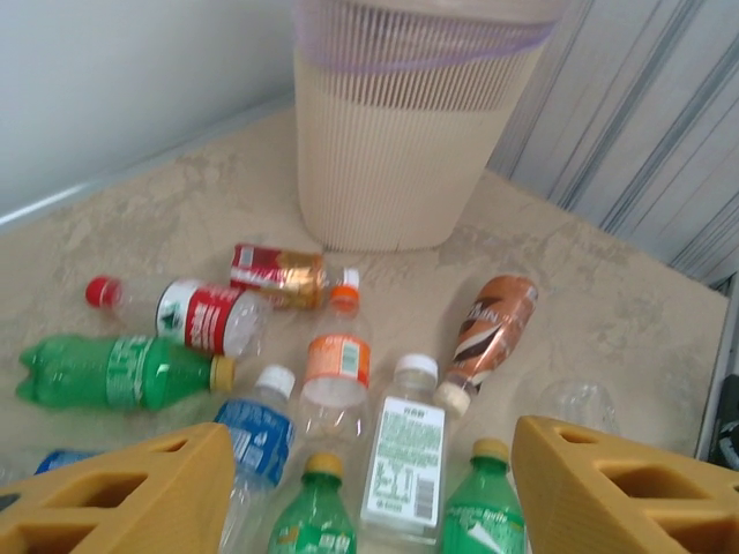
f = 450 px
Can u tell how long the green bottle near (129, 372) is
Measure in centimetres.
About 15.9 centimetres
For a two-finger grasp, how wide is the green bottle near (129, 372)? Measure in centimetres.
About 5.6 centimetres
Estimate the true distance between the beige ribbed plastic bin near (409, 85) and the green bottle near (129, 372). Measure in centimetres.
About 33.1 centimetres
